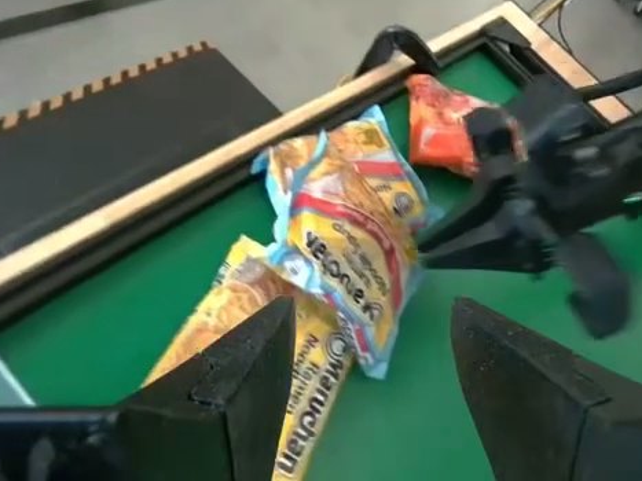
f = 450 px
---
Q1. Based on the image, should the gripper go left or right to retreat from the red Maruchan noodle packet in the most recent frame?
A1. left

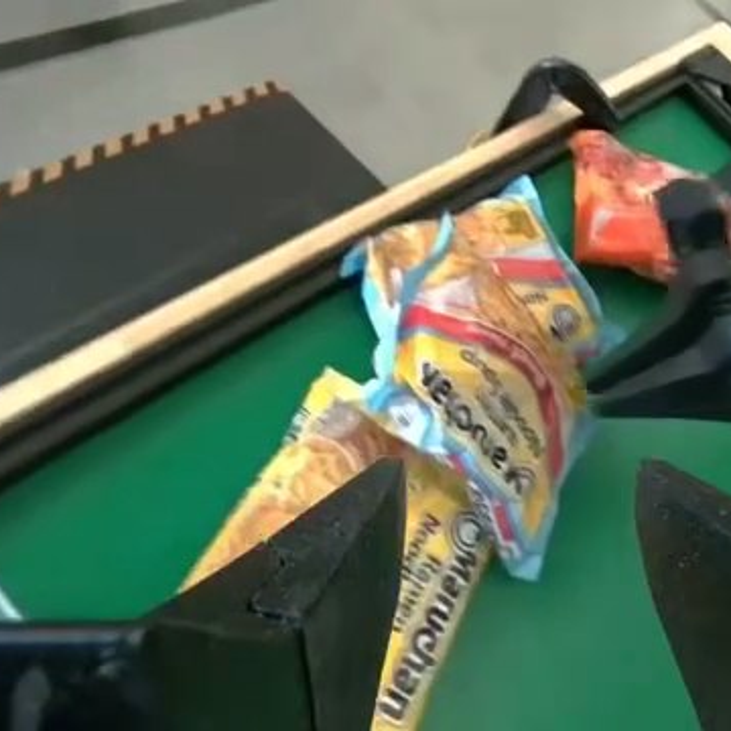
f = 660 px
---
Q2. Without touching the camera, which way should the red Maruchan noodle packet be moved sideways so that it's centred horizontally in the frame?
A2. left

